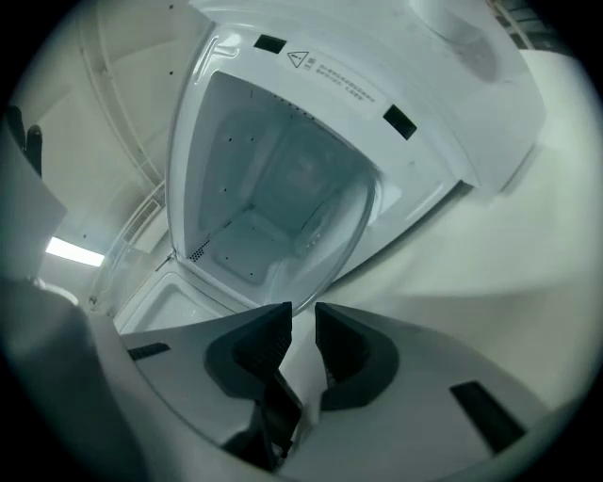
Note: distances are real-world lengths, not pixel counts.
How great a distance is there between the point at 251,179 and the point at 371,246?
32.1 cm

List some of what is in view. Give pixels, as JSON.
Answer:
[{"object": "plate", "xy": [330, 235]}]

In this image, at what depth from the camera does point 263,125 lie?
212mm

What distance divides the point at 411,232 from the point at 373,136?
9.6 centimetres

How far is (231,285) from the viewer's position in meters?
0.237

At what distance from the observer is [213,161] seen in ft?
0.531

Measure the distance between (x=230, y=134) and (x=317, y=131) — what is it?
0.628 ft

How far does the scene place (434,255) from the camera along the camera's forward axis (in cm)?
8.8

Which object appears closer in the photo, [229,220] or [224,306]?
[224,306]

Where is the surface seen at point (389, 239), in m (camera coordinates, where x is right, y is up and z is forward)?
(0.074, -0.002, 0.113)

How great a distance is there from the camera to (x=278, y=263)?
33.9 centimetres

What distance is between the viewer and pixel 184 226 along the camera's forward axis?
16.5cm

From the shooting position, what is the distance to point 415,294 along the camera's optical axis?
0.287 ft

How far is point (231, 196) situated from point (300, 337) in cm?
30.6

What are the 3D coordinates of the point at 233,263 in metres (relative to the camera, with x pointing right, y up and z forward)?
(-0.147, -0.055, 0.274)

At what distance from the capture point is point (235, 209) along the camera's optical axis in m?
0.333

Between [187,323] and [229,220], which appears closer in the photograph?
[187,323]

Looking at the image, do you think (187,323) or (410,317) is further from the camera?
(187,323)
